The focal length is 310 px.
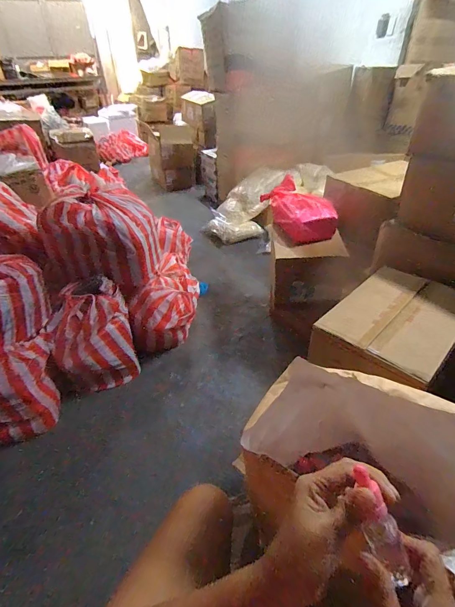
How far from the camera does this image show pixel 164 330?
4.357 feet

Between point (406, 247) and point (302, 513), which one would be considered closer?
point (302, 513)

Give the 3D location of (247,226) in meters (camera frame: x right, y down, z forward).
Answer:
(0.148, -0.564, 2.256)

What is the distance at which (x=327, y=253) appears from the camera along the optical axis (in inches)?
48.14

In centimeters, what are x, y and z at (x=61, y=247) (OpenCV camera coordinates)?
(-67.4, -22.6, 125.2)

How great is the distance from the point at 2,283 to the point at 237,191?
184.6 centimetres

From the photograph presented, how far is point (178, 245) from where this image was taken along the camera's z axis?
1.692m

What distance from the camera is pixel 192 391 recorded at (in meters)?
1.328

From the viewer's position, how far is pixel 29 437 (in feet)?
3.802

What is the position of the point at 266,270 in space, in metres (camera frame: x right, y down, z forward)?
(0.239, -0.203, 1.907)

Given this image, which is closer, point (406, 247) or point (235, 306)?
point (406, 247)

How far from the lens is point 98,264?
4.173ft

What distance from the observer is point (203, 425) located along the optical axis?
3.948ft

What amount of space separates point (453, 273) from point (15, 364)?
145.4 cm

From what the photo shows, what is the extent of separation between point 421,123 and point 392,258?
41.6cm

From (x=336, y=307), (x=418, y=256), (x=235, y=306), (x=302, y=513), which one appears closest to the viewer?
(x=302, y=513)

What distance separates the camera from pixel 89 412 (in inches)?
48.72

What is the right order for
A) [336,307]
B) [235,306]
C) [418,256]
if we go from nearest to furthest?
[336,307] < [418,256] < [235,306]

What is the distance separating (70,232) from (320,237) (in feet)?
3.233

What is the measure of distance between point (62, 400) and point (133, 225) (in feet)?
2.423

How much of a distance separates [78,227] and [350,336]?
1.014 metres

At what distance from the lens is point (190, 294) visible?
1.424 m

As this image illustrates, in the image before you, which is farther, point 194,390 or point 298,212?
point 194,390
